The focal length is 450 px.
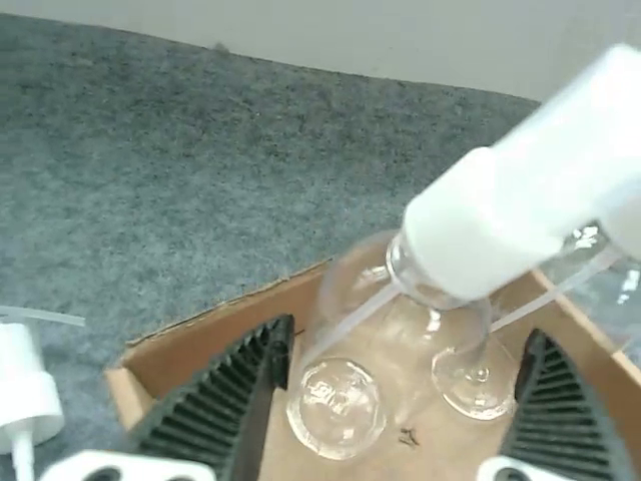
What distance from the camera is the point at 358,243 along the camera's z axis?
23.3 centimetres

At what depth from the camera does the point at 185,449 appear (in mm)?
80

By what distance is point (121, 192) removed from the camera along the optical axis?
225mm

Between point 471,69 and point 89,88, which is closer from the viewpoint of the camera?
point 89,88

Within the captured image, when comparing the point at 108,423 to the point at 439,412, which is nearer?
the point at 108,423

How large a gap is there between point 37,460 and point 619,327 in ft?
0.616

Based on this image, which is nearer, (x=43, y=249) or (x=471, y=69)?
(x=43, y=249)

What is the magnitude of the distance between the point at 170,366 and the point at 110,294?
0.199ft

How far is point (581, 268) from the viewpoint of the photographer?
122 millimetres

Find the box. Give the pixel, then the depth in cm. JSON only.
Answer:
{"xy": [191, 351], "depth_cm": 15.3}

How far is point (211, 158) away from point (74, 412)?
0.460 ft

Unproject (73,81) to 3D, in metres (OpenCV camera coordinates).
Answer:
(-0.153, -0.094, 0.267)

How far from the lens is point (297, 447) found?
167mm

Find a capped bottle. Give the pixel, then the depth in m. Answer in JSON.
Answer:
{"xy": [346, 392], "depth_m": 0.182}

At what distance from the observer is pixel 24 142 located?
0.233 metres

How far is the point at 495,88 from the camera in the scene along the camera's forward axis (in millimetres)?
333

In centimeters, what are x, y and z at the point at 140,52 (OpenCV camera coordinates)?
(-12.4, -12.2, 29.3)

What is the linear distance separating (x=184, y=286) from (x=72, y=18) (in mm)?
220

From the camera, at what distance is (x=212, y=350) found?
0.526 ft
